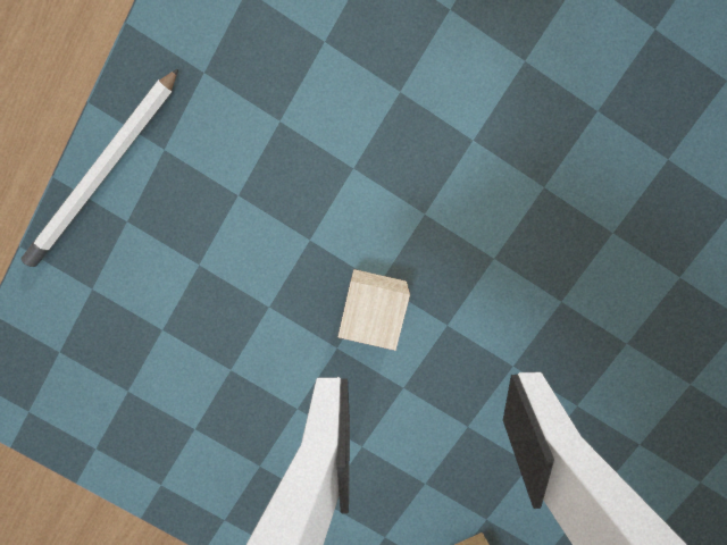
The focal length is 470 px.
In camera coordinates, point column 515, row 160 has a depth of 10 in.
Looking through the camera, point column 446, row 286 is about 11 in away.
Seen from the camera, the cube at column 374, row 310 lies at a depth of 10 in.
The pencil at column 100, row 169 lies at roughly 10 in from the camera.
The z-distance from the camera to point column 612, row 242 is 11 in.
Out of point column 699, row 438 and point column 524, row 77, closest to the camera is point column 524, row 77.
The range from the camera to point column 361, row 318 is 10 in.
